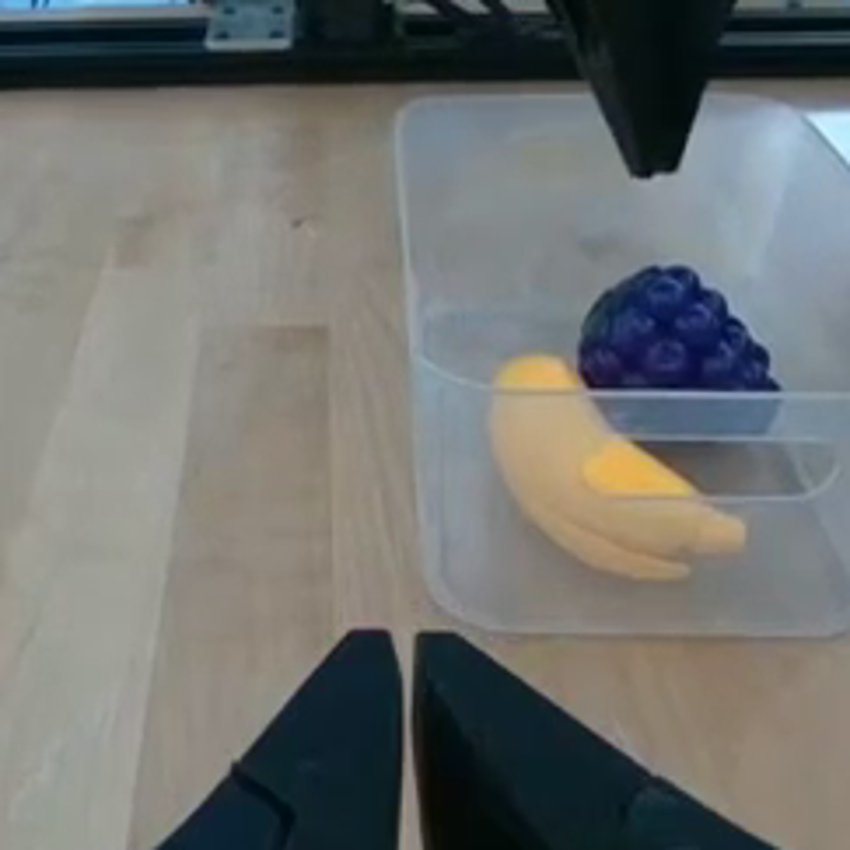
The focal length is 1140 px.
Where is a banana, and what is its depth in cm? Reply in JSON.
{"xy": [596, 487], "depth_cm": 26.4}
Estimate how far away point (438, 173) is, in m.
0.405
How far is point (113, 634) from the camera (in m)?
0.305
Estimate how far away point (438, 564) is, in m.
0.295
